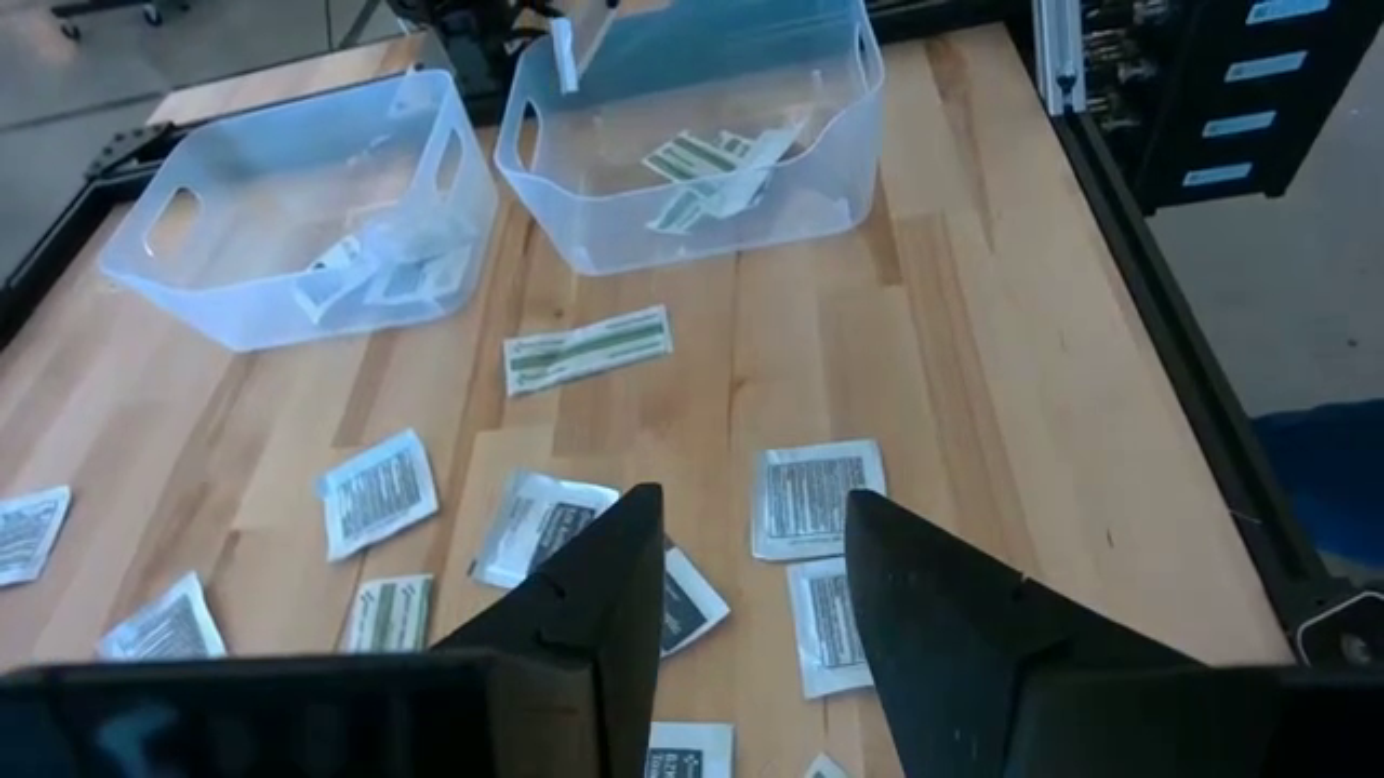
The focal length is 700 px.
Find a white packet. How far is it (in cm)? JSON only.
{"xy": [833, 666], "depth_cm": 25.2}
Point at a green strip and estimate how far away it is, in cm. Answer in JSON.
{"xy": [541, 359], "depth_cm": 37.3}
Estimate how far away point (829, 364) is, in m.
0.33
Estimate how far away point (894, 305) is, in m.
0.34
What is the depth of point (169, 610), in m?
0.33
